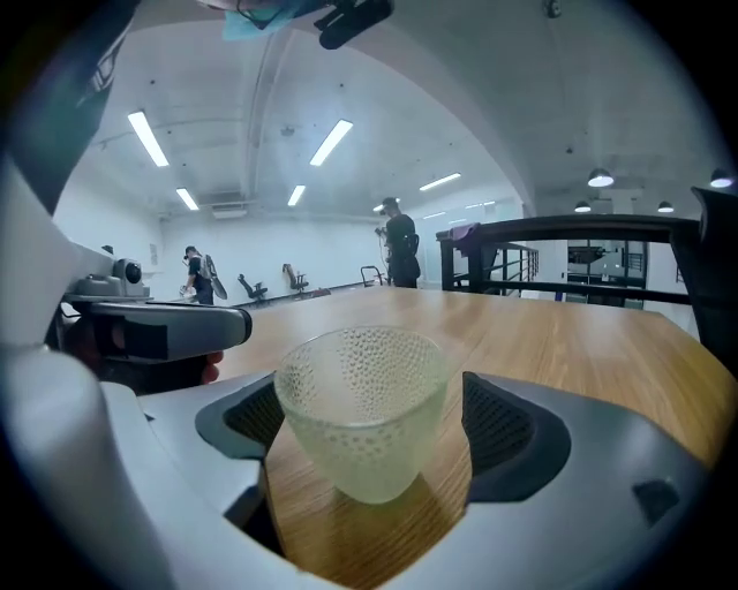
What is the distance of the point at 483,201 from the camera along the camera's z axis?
388.1cm

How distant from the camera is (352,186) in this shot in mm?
4755

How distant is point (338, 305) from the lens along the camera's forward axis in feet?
2.073

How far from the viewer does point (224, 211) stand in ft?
12.961

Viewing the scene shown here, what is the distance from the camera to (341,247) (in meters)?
5.877

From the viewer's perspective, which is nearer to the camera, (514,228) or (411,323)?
(411,323)

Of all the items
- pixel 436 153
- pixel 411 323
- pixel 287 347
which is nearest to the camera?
pixel 287 347

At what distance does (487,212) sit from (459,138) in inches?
79.23

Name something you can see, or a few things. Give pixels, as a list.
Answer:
- cup (362, 409)

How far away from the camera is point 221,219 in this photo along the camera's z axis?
417.8 centimetres

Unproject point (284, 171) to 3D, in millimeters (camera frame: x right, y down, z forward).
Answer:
(-2100, -2906, 3456)

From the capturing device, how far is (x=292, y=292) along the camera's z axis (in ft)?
17.755

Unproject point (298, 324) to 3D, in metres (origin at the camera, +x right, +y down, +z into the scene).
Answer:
(-0.205, 0.095, 0.462)

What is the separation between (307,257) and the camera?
549.2 centimetres

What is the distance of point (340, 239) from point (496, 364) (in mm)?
6066

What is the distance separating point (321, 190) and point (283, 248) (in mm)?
2171

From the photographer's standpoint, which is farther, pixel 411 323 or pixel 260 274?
pixel 260 274

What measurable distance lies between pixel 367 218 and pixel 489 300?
20.455 feet
